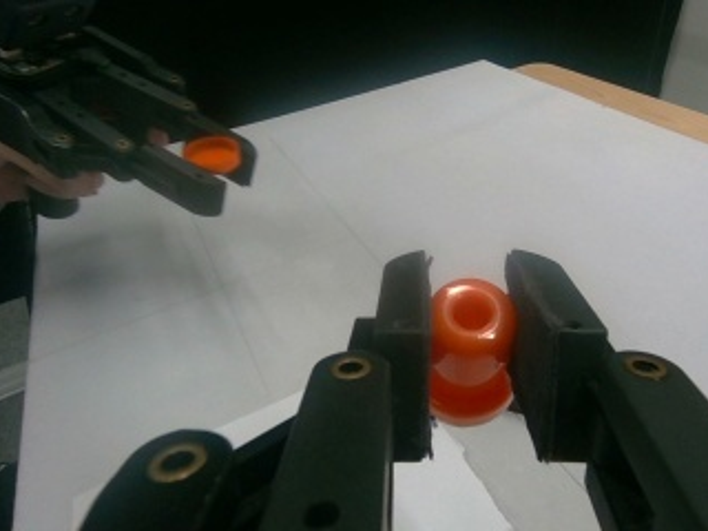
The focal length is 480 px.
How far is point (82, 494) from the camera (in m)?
0.201
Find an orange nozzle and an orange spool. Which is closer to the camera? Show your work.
Orange nozzle: at (213, 151), depth ≈ 23.7 cm
Orange spool: at (474, 310), depth ≈ 9.6 cm
Depths: 9.6 < 23.7
Closer: orange spool
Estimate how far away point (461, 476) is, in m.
0.196
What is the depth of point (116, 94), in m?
0.246
